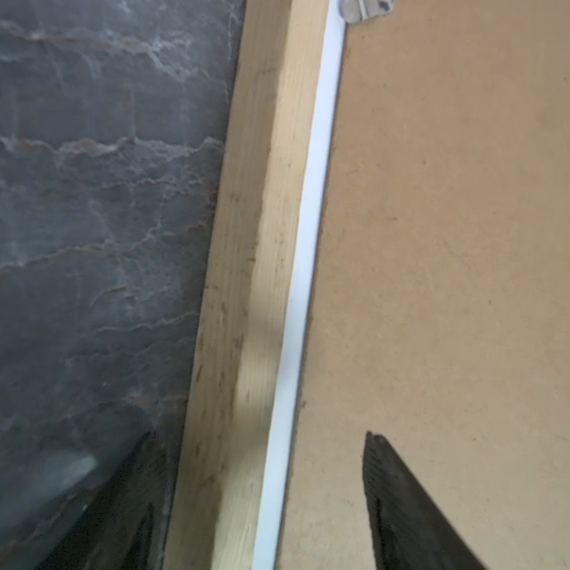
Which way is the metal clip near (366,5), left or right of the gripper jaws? Right
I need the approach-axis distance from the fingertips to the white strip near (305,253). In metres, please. Around 0.041 metres
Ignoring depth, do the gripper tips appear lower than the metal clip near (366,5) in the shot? Yes
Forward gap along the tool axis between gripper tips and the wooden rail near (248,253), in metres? Around 0.020 metres
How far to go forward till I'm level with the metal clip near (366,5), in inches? Around 2.9 inches
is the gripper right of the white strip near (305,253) No
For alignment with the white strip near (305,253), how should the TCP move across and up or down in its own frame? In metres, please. 0.015 metres to the right, then 0.031 metres up
